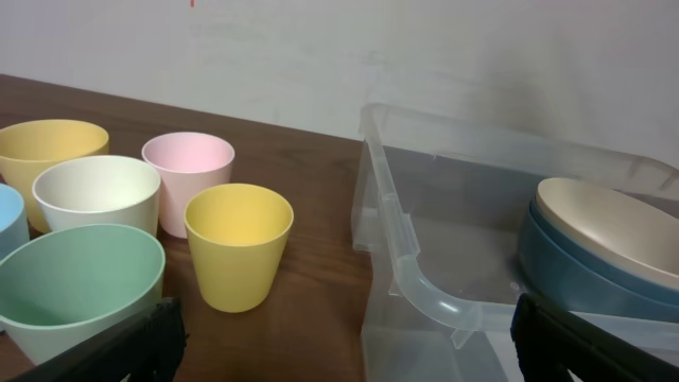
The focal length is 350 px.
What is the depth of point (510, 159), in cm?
39.4
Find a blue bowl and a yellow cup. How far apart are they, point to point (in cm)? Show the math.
Blue bowl: at (564, 280), depth ≈ 32.1 cm
Yellow cup: at (239, 216), depth ≈ 29.2 cm
Difference in the image plane ≈ 30.3 cm
Depth difference = 32.1 − 29.2 = 2.9 cm
Total distance = √(difference in the image plane² + depth difference²) = √(30.3² + 2.9²) = 30.4 cm
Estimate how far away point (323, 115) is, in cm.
59.6
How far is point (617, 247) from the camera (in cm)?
39.1
